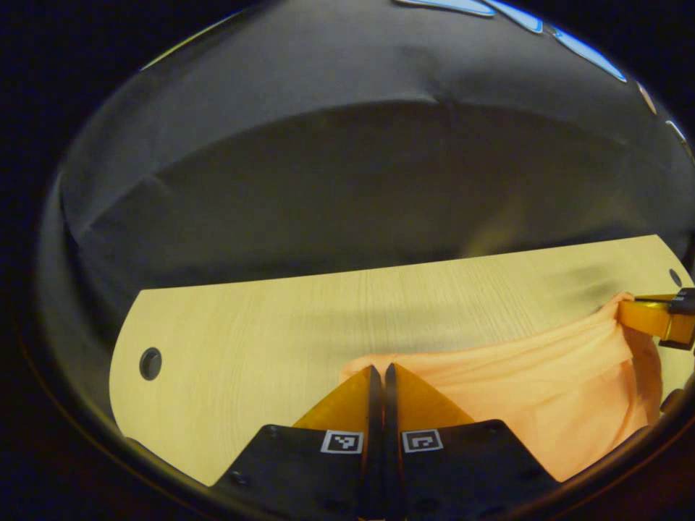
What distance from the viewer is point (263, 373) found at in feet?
0.590

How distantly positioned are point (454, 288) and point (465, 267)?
1.56 inches

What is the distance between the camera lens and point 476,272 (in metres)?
0.231

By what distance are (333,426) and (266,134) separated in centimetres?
24.3

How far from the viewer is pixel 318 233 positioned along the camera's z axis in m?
0.252

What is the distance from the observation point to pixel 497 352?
148 millimetres

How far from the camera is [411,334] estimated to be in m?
0.189

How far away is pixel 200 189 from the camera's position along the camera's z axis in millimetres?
217

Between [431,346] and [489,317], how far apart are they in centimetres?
6.6

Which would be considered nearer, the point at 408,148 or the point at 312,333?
the point at 408,148

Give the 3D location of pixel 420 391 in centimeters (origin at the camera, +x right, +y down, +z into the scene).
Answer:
(3.5, 7.6, 9.7)

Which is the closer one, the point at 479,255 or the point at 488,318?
the point at 488,318

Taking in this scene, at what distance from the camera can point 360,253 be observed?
26.8 cm

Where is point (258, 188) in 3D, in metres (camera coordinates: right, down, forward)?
(-0.094, -0.083, 0.217)

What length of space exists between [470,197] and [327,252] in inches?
6.87

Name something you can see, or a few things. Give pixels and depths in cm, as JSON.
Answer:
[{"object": "pale wooden table", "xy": [266, 333], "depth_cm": 21.6}, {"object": "orange polo shirt", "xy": [541, 391], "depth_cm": 10.7}]

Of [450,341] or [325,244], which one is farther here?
[325,244]

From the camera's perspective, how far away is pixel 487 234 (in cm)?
23.6
